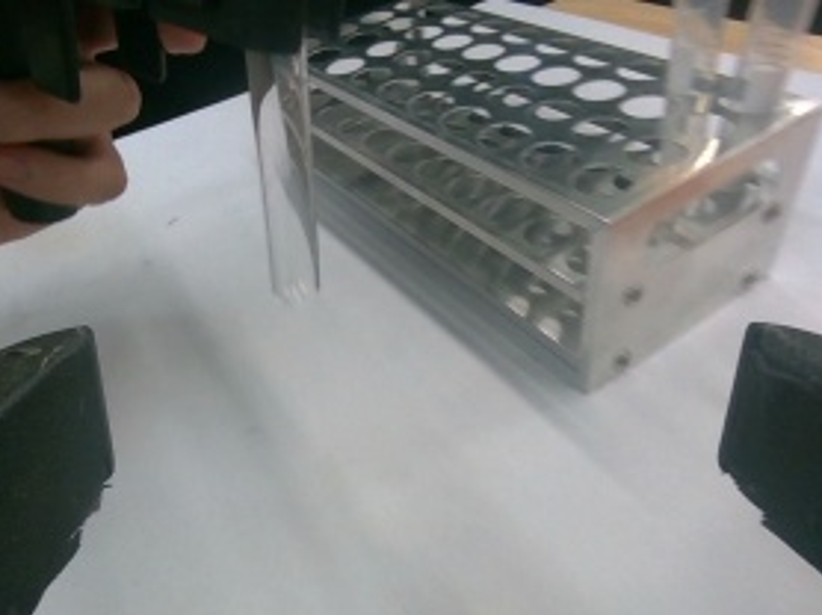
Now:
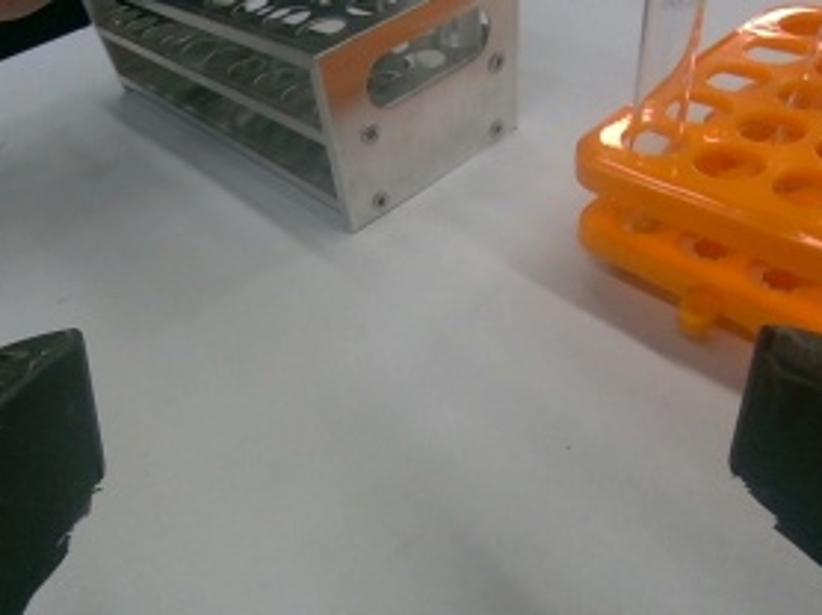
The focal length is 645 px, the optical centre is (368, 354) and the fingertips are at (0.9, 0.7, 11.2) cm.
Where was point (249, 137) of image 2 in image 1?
[465, 261]
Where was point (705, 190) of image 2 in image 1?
out of view
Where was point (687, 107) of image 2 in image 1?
out of view
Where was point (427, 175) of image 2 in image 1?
[672, 332]
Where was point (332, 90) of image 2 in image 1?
[611, 255]
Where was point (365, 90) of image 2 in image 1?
[640, 251]
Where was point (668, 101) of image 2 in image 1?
out of view
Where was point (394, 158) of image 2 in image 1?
[648, 317]
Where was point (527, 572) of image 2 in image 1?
out of view
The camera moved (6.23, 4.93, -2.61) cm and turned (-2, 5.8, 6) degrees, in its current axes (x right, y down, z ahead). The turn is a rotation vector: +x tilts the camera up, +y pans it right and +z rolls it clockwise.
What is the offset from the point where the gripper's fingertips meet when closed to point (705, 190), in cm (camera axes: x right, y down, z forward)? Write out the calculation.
In image 1: out of view, so can't triangulate
Depth by eye ≈ 17.3 cm
Right of the camera = (x − centre x) × depth ÷ focal length = (705 − 368) × 17.3 ÷ 645 = 9.0 cm
Down from the camera = (y − centre y) × depth ÷ focal length = (190 − 354) × 17.3 ÷ 645 = -4.4 cm
Offset = (right, down, depth) − fingertips = (9.0, -4.4, 17.3) − (0.9, 0.7, 11.2) = (8.1, -5.1, 6.1) cm
If I closed now, would that point be between the fingertips? no
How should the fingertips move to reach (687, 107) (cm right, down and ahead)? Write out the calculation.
In image 1: out of view, so can't triangulate
Depth by eye ≈ 19.2 cm
Right of the camera = (x − centre x) × depth ÷ focal length = (687 − 368) × 19.2 ÷ 645 = 9.5 cm
Down from the camera = (y − centre y) × depth ÷ focal length = (107 − 354) × 19.2 ÷ 645 = -7.4 cm
Offset = (right, down, depth) − fingertips = (9.5, -7.4, 19.2) − (0.9, 0.7, 11.2) = (8.6, -8.1, 8.0) cm
If I closed now, would that point be between the fingertips? no
